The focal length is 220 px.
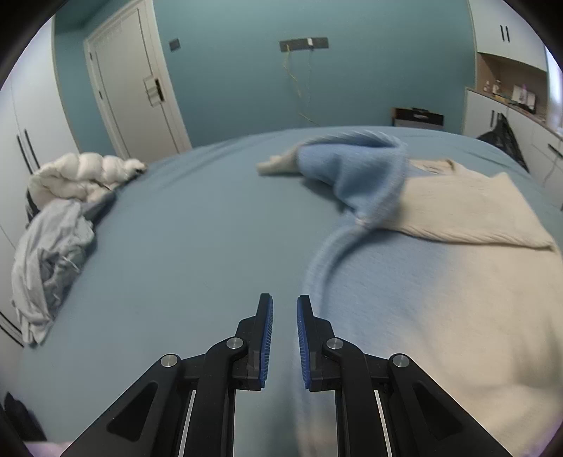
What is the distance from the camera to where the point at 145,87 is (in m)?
1.276

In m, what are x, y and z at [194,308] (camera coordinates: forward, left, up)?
(0.258, 0.117, -0.087)

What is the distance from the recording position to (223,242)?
339 mm

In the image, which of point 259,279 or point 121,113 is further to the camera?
point 121,113

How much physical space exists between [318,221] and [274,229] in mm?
69

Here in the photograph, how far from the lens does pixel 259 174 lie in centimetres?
48.2

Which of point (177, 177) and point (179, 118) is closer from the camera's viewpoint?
point (177, 177)

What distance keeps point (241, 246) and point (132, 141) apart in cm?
212.5

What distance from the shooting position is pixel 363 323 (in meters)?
0.204

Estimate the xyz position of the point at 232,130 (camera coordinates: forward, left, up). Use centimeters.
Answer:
(155.2, 41.9, 90.7)

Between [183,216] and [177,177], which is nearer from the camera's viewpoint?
[183,216]

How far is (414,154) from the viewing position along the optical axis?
0.471 metres

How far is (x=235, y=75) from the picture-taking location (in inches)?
49.54

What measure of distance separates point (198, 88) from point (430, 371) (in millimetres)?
2000

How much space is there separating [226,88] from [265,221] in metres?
1.571

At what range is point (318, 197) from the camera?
37.4 centimetres

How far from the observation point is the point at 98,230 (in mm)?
477
